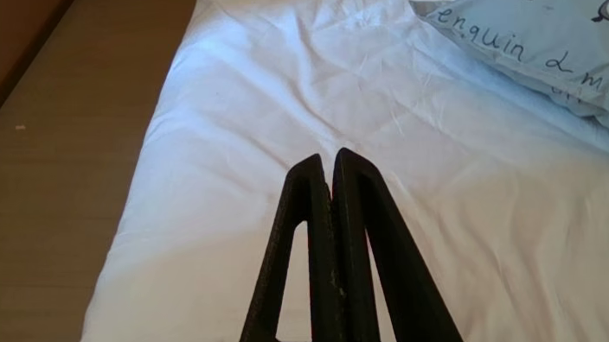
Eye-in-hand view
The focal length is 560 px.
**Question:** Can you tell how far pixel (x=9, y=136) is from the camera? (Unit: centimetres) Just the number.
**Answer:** 154.0

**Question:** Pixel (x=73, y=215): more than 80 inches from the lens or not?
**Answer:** no

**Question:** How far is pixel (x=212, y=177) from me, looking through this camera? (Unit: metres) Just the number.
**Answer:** 0.561

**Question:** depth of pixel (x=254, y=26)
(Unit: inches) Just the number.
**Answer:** 31.0

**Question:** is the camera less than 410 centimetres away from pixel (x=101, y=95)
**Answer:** yes

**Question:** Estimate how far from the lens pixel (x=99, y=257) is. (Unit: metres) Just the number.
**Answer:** 1.234

